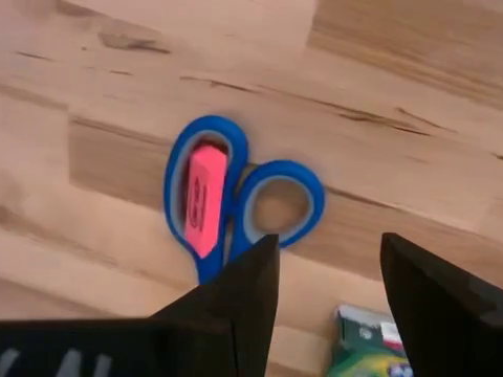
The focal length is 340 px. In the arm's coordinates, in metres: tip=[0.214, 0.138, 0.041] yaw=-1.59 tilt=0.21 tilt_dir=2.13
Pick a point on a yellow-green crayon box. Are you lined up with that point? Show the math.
Yellow-green crayon box: pixel (364, 340)
Where the gripper would land: (345, 178)
Gap right in the picture ~ 0.017 m
Gap up in the picture ~ -0.094 m
Picture right, in the arm's axes = (cos(yaw), sin(yaw)) = (cos(-1.59), sin(-1.59)) = (-0.019, -1.000)
Picture up, in the arm's axes = (-sin(yaw), cos(yaw)) = (1.000, -0.019)
Move = gap right * picture right + gap up * picture up = 0.017 * (-0.019, -1.000) + (-0.094) * (1.000, -0.019) = (-0.094, -0.015) m
Target = tip + move = (0.214, 0.138) + (-0.094, -0.015) = (0.120, 0.123) m
Distance to move = sqrt((-0.094)**2 + (-0.015)**2) = 0.095 m
Lined up (within 0.02 m)? 0.095 >= 0.02, so no
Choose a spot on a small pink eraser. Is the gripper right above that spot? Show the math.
Small pink eraser: pixel (206, 199)
Where the gripper would land: (345, 178)
Gap right in the picture ~ -0.063 m
Gap up in the picture ~ -0.011 m
Picture right, in the arm's axes = (cos(yaw), sin(yaw)) = (cos(-1.59), sin(-1.59)) = (-0.019, -1.000)
Picture up, in the arm's axes = (-sin(yaw), cos(yaw)) = (1.000, -0.019)
Move = gap right * picture right + gap up * picture up = -0.063 * (-0.019, -1.000) + (-0.011) * (1.000, -0.019) = (-0.010, 0.063) m
Target = tip + move = (0.214, 0.138) + (-0.010, 0.063) = (0.204, 0.201) m
Distance to move = sqrt((-0.010)**2 + 0.063**2) = 0.064 m
Lined up (within 0.02 m)? 0.064 >= 0.02, so no
